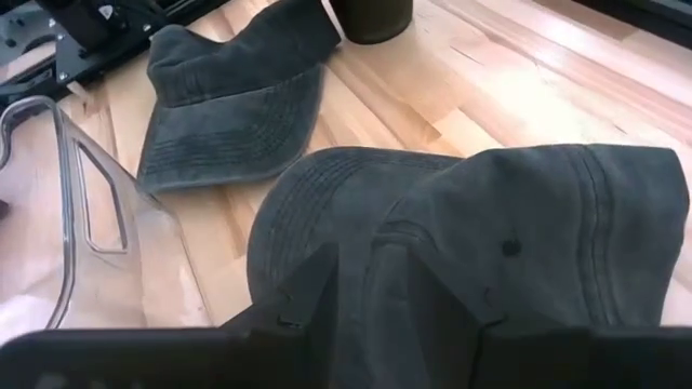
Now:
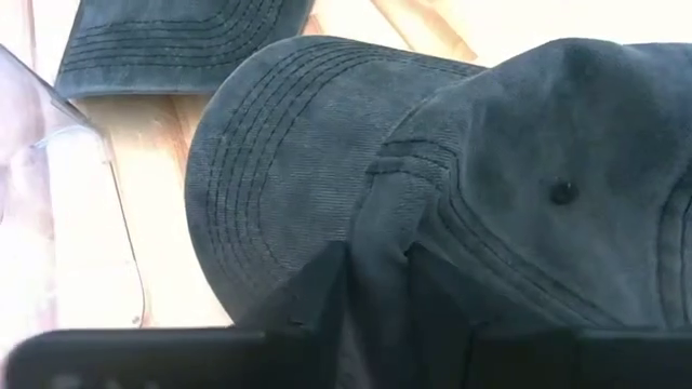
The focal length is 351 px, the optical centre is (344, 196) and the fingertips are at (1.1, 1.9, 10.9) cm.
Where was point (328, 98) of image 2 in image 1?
[341, 196]
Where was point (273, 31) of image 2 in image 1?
[292, 131]
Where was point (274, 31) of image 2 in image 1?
[293, 130]
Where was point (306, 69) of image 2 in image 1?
[325, 176]
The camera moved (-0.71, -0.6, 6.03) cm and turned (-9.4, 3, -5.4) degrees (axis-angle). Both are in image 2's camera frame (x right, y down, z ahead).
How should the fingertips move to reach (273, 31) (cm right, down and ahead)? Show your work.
Same point in image 1: (292, 131)
Lens distortion: small
Without the rotation = (292, 131) rotated by (9.4, -3, 5.4) degrees = (280, 62)
Shift in y = 62 - 31 = 31 px
Pixels from centre = 62 - 196 = -134 px
Depth = (focal length * move down - pixels from centre * move ahead) / shift = (351 * (-0.6) - (-134) * 6.03) / 31 = (-210.6 - (-808.02)) / 31 = 597.42 / 31 = 19.3 cm
Right of the camera = (x - centre x) * depth / focal length = (273 - 344) * 19.3 / 351 = -3.9 cm
Down from the camera = (y - centre y) * depth / focal length = (31 - 196) * 19.3 / 351 = -9.1 cm
Offset = (right, down, depth) - fingertips = (-3.9, -9.1, 19.3) - (1.1, 1.9, 10.9) = (-5.0, -11.0, 8.4) cm
Between the fingers? no
